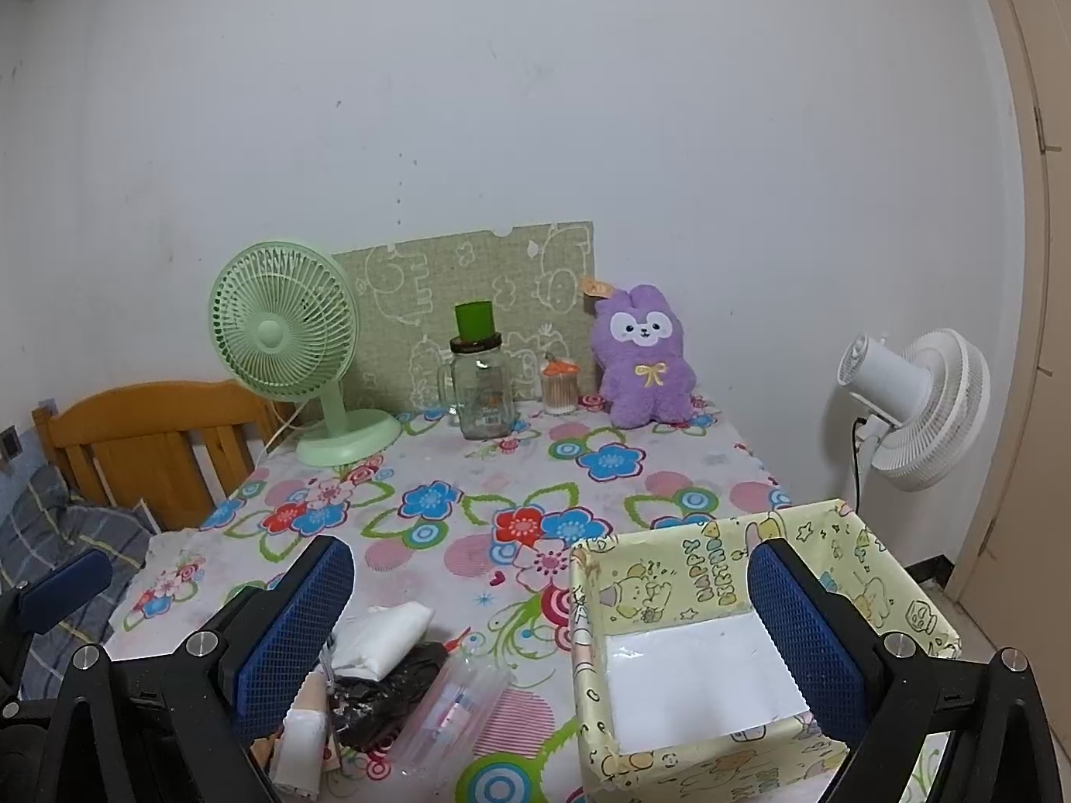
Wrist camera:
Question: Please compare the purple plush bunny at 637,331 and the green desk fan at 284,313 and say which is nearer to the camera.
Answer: The green desk fan is nearer the lens.

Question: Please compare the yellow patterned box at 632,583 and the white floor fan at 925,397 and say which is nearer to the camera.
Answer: The yellow patterned box is nearer the lens.

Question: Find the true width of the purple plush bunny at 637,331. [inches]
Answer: About 4.7 in across.

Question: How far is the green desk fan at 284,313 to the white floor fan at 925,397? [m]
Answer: roughly 0.946 m

